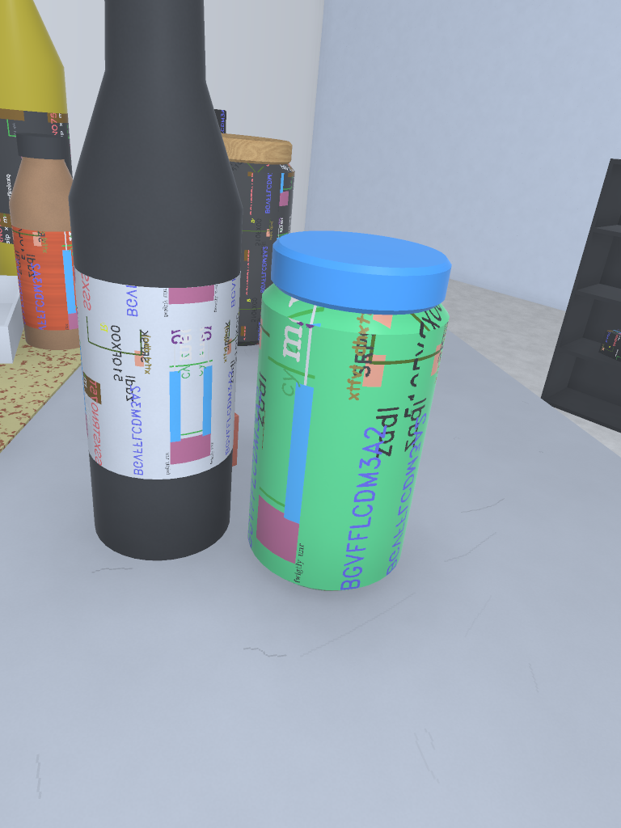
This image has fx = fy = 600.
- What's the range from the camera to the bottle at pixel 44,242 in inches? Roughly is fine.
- 16 inches.
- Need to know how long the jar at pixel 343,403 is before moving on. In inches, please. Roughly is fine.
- 5 inches.
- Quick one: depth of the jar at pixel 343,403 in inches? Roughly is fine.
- 8 inches.
